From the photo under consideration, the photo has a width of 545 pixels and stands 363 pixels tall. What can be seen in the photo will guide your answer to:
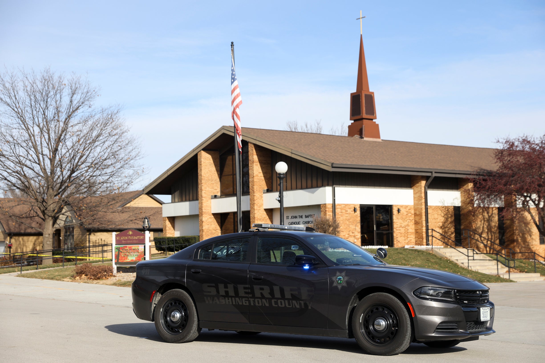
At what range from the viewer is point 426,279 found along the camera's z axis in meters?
7.08

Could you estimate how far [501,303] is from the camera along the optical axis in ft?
47.3

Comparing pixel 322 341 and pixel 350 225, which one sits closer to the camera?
pixel 322 341

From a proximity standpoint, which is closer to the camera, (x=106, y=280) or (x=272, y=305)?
(x=272, y=305)

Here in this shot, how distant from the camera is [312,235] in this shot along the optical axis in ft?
27.0

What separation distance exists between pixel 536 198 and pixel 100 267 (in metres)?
20.2

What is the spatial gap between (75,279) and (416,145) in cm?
2037

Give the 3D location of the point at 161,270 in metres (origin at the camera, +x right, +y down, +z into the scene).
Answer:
(-1.65, 1.32, 8.75)

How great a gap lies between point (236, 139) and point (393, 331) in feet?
39.7

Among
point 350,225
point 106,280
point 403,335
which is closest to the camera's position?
point 403,335

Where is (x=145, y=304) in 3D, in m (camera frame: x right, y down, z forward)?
(-1.90, 1.83, 8.78)

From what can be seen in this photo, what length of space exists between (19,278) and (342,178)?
14.6 m

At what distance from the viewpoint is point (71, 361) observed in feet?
23.0

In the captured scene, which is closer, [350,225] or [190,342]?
[190,342]

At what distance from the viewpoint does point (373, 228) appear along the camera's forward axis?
27609mm

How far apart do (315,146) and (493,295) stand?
1398cm

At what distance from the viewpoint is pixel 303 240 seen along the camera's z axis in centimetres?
796

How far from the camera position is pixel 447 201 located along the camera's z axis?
2947 centimetres

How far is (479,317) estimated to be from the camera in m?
7.15

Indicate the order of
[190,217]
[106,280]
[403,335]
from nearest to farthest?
1. [403,335]
2. [106,280]
3. [190,217]

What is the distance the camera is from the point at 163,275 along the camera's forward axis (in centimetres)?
869

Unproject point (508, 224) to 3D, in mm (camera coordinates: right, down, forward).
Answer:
(12502, 2286, 31203)

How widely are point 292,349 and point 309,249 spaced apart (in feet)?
4.44
